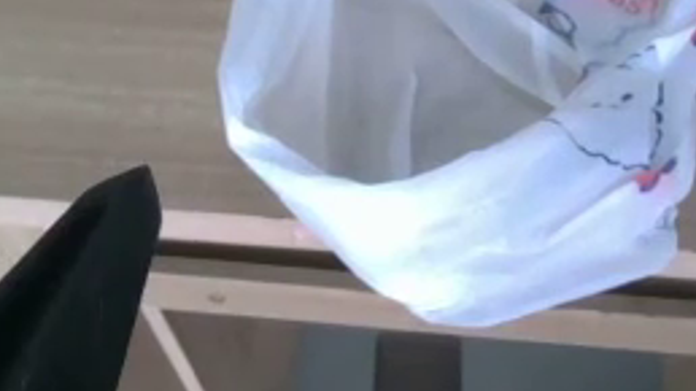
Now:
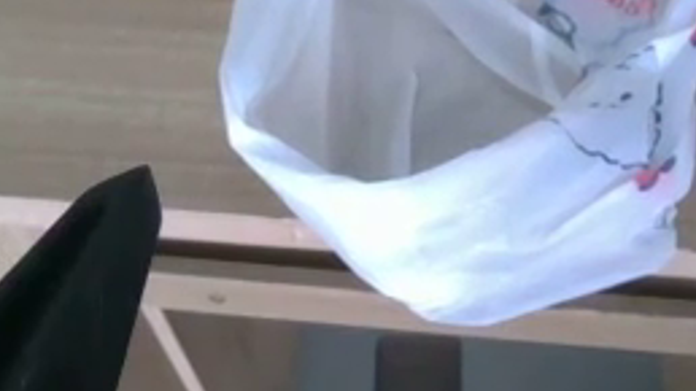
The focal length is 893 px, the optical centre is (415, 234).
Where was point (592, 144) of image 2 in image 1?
[593, 145]
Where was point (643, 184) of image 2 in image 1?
[644, 185]
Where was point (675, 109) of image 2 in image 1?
[676, 109]
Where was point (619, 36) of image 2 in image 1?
[620, 35]
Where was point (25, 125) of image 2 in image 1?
[23, 125]
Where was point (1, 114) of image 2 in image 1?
out of view
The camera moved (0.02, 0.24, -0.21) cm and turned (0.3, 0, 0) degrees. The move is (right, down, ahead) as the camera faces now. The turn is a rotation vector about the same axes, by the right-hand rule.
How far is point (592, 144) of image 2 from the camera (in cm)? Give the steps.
In image 1: (593, 145)
Lens distortion: small
With the camera's turn undone = (593, 145) rotated by (-0.3, 0, 0) degrees = (593, 150)
Disparity in y = 150 − 144 = 6 px, too small to triangulate
Estimated depth ≈ 41.3 cm
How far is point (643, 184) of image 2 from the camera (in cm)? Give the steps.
In image 1: (644, 185)
Lens distortion: small
With the camera's turn undone = (644, 185) rotated by (-0.3, 0, 0) degrees = (644, 190)
Disparity in y = 190 − 184 = 6 px, too small to triangulate
Estimated depth ≈ 42.4 cm
